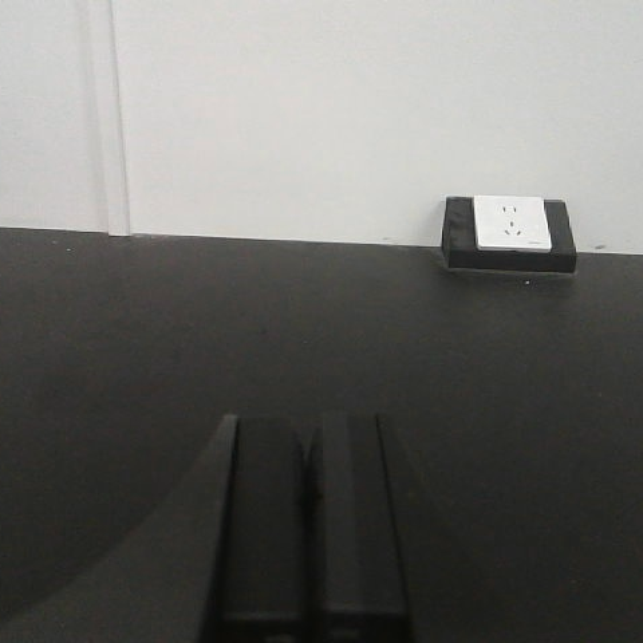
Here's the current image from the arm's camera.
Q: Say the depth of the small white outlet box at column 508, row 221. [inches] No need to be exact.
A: around 31in
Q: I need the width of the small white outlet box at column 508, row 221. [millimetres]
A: around 85mm
